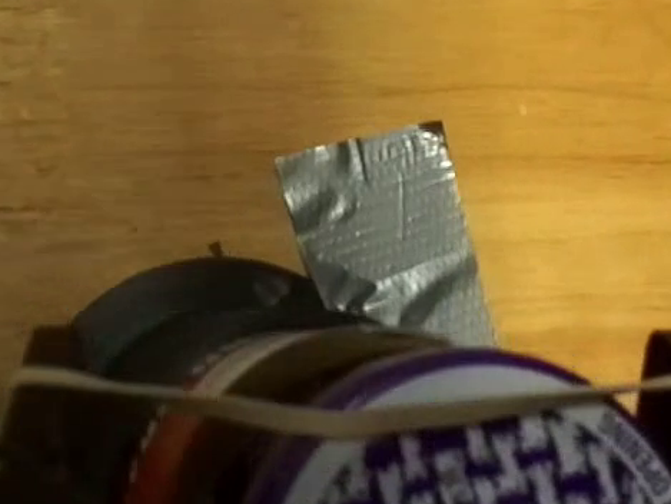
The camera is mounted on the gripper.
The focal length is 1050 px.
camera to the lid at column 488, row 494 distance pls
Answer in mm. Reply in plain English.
Close to 143 mm.

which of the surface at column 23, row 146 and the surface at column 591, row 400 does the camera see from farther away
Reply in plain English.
Looks like the surface at column 23, row 146.

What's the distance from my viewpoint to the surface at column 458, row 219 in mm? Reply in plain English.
It's 293 mm away.

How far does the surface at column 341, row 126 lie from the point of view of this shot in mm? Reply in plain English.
282 mm.

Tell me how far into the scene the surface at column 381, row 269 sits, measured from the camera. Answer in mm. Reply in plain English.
283 mm or so.

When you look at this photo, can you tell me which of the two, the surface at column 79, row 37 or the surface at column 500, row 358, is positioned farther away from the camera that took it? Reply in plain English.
The surface at column 79, row 37 is farther.

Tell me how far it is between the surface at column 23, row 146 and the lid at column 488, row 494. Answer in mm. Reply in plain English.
That's roughly 155 mm.

